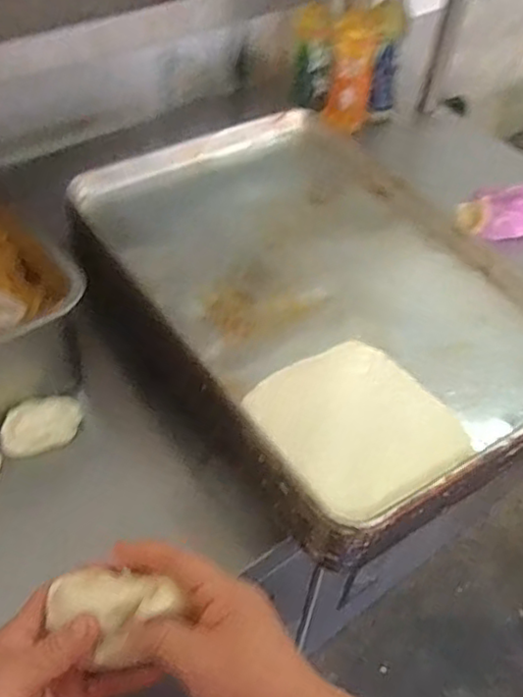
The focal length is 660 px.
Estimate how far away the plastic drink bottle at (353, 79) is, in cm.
114.1
